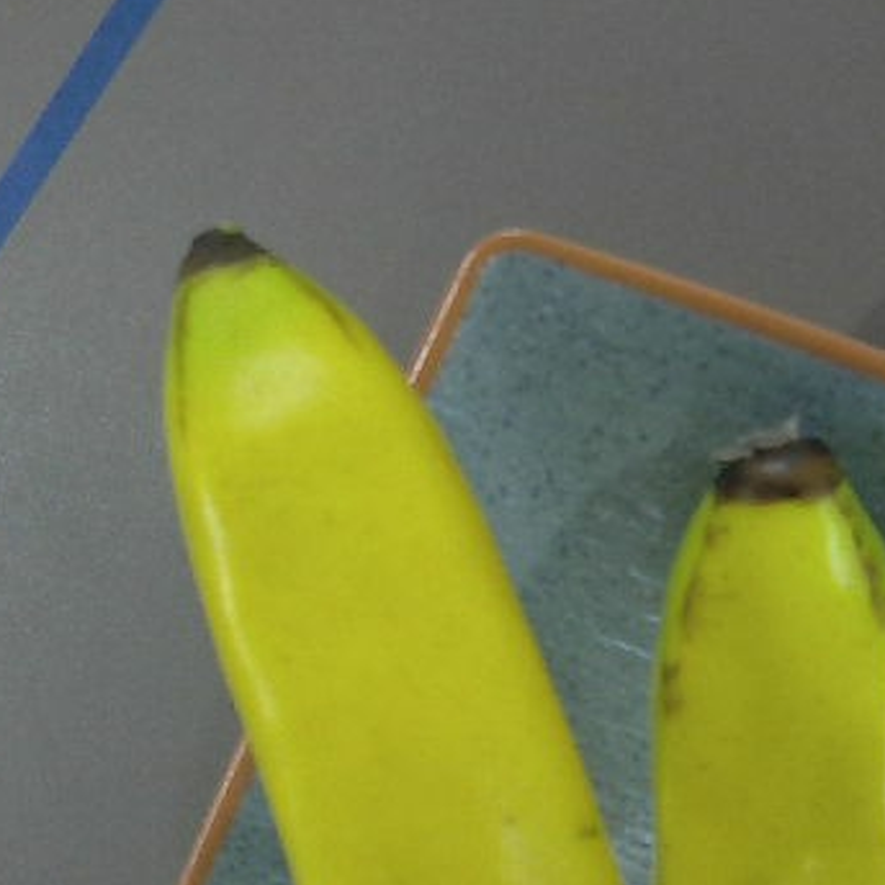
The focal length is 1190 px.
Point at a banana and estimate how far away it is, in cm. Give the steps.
Location: (423, 773)
Edge pixels: (250, 742), (543, 663)
Size in pixels = √((543 − 250)² + (742 − 663)²) = 303 px
Physical size ≈ 3.4 cm
Distance = focal length × physical size ÷ size in pixels = 1190 × 3.4 ÷ 303 = 13.4 cm
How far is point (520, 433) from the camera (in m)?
0.177
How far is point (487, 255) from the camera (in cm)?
17.0
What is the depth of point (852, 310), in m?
0.216
